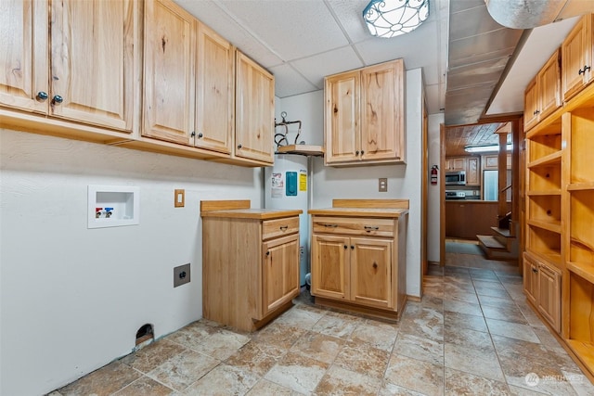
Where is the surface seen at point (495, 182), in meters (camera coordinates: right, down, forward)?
(5.97, -0.48, 8.16)

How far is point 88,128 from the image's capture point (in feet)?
4.16

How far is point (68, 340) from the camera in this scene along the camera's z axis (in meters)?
1.39

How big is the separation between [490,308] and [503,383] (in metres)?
1.15

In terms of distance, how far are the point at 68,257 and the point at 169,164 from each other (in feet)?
2.64

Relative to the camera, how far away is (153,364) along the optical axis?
1.57m

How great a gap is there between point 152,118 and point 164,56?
0.39 metres

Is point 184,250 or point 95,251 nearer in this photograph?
point 95,251

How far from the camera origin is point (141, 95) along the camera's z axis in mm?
1487

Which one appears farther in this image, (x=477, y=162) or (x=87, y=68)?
(x=477, y=162)

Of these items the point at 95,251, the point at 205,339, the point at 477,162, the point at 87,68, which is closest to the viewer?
the point at 87,68

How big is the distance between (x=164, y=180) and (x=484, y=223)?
7.04 metres

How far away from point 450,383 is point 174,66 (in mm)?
2355

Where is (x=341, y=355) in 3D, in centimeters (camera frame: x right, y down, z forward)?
(27, 96, 165)

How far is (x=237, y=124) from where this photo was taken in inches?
84.4

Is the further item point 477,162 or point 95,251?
point 477,162

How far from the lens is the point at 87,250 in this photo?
147 centimetres

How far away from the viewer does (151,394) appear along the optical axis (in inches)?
52.4

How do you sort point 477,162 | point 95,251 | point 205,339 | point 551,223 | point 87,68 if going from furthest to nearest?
point 477,162
point 551,223
point 205,339
point 95,251
point 87,68

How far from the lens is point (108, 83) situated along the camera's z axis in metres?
1.33

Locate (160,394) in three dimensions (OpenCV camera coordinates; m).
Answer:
(-0.67, 0.97, 1.33)

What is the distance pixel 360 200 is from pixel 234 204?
1.27 metres

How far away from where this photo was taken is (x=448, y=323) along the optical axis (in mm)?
2076
